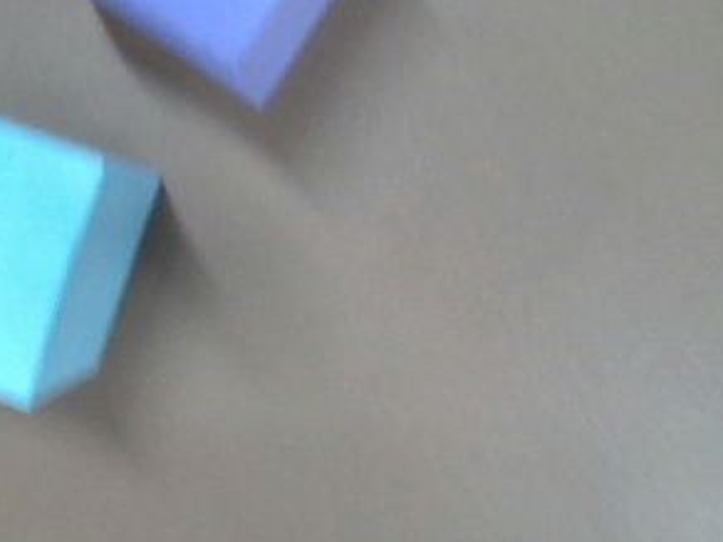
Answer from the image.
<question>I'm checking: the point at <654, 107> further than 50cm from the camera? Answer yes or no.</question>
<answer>No.</answer>
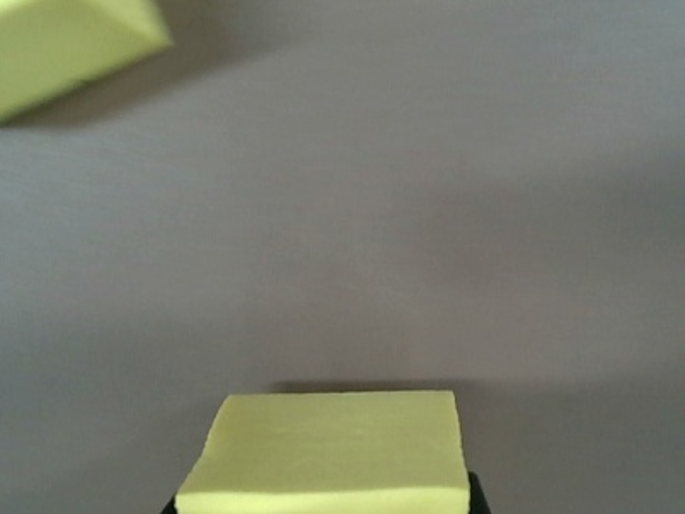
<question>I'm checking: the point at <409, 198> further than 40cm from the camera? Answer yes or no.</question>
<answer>No.</answer>
